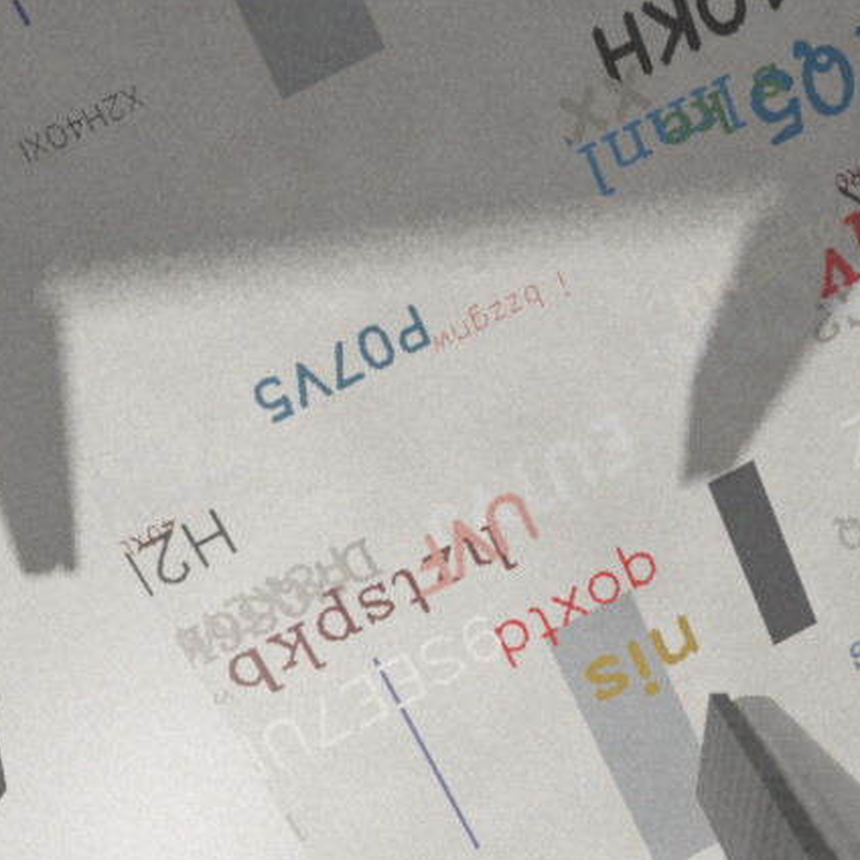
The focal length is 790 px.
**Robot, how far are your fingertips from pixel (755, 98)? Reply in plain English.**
The Euclidean distance from the gripper fingertips to pixel (755, 98) is 4.7 in.

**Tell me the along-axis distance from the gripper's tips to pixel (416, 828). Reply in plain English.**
The along-axis distance from the fingertips to pixel (416, 828) works out to 1.2 in.

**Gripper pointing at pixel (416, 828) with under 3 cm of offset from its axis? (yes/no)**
No

